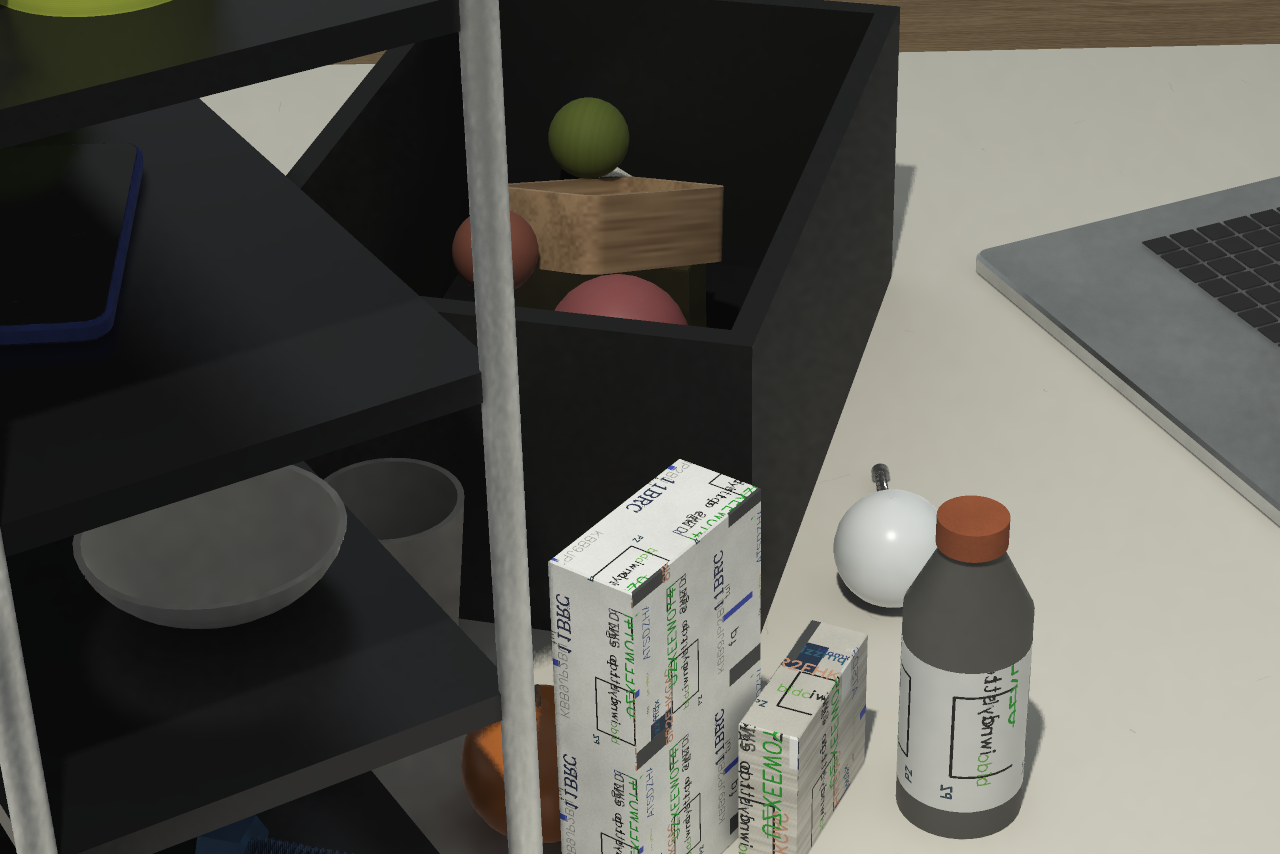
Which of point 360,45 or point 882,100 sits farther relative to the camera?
point 882,100

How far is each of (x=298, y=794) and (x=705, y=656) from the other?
192 millimetres

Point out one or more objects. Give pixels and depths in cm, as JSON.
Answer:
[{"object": "tray", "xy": [621, 223], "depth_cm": 134.6}, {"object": "bowl", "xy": [218, 551], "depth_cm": 108.4}]

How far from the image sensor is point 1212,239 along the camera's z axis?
1589 mm

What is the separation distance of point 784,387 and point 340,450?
0.211 metres

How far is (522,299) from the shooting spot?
146.3 cm

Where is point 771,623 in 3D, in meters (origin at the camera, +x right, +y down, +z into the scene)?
(0.063, 0.094, 1.298)

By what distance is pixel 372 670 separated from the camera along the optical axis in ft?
3.353

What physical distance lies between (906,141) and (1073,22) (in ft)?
8.292

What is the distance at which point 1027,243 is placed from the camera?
1591mm

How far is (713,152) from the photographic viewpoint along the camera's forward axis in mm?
1559

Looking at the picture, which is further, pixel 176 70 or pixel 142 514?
pixel 142 514

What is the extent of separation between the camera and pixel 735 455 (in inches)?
47.91

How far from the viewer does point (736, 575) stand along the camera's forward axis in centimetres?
109.2

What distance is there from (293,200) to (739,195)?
1.831 feet

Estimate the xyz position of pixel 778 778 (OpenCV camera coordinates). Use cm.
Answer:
(5.7, 14.6, 112.4)

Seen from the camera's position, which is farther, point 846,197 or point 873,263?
point 873,263

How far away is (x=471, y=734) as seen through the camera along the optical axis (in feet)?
3.777
